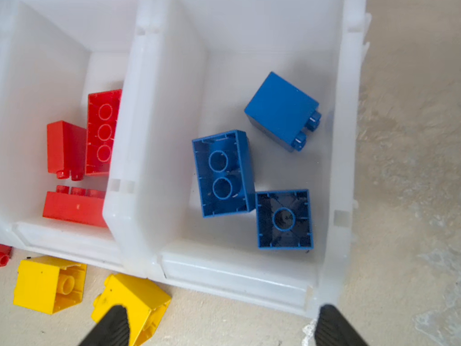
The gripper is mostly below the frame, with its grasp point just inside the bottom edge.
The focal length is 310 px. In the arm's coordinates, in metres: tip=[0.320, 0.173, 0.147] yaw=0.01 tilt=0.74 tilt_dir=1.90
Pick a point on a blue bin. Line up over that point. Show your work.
Blue bin: pixel (239, 275)
Where the gripper would land: (265, 284)
Error right in the image ≈ -0.015 m
Error up in the image ≈ 0.004 m
Image right, in the arm's axes = (cos(yaw), sin(yaw)) = (cos(0.01), sin(0.01)) = (1.000, 0.010)
Image up, in the arm's axes = (-sin(yaw), cos(yaw)) = (-0.010, 1.000)
Move = error right · image right + error up · image up = -0.015 · (1.000, 0.010) + 0.004 · (-0.010, 1.000) = (-0.015, 0.004) m
New position = tip + move = (0.320, 0.173) + (-0.015, 0.004) = (0.305, 0.177) m
Length of the move = √((-0.015)² + 0.004²) = 0.016 m
Lined up already (within 0.02 m)? 0.016 < 0.02, so yes
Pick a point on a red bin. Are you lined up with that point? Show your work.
Red bin: pixel (60, 237)
Where the gripper would land: (265, 284)
Error right in the image ≈ -0.149 m
Error up in the image ≈ 0.022 m
Image right, in the arm's axes = (cos(yaw), sin(yaw)) = (cos(0.01), sin(0.01)) = (1.000, 0.010)
Image up, in the arm's axes = (-sin(yaw), cos(yaw)) = (-0.010, 1.000)
Move = error right · image right + error up · image up = -0.149 · (1.000, 0.010) + 0.022 · (-0.010, 1.000) = (-0.149, 0.021) m
New position = tip + move = (0.320, 0.173) + (-0.149, 0.021) = (0.171, 0.194) m
Length of the move = √((-0.149)² + 0.021²) = 0.150 m
Lined up (within 0.02 m)? 0.150 ≥ 0.02, so no
